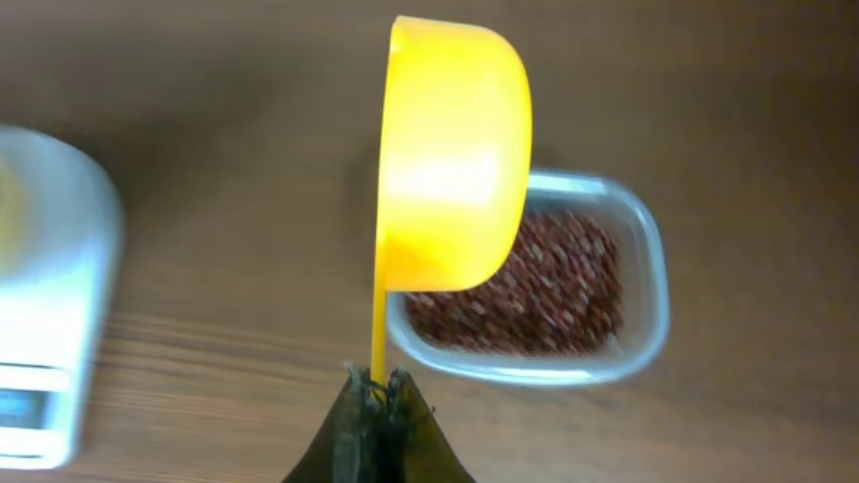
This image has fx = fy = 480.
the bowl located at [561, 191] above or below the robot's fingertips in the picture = above
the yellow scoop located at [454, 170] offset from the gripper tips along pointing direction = 27 mm
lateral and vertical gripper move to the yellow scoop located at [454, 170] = 15 mm right, then 38 mm up
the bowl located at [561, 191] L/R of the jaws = right
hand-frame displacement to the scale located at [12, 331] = 245 mm left, then 123 mm down, then 175 mm forward
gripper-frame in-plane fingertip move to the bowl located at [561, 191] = 104 mm right, then 33 mm down
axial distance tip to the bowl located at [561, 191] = 196 mm
